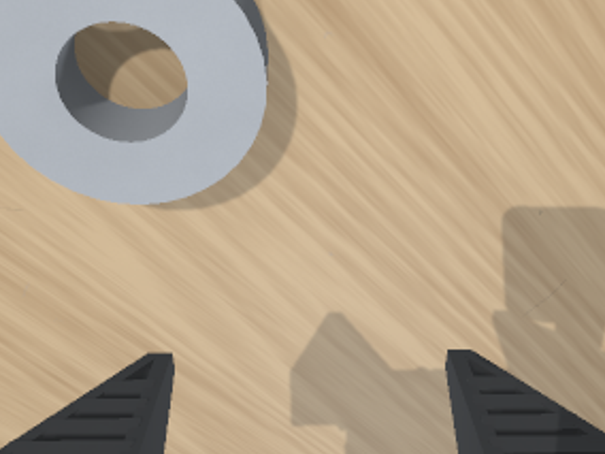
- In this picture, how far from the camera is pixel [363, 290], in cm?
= 23.9
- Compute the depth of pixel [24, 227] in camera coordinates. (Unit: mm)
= 220
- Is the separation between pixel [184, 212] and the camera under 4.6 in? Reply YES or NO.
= NO
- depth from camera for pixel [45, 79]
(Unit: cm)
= 17.1
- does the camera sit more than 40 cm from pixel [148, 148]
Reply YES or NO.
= NO
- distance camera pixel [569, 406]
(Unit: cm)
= 27.6
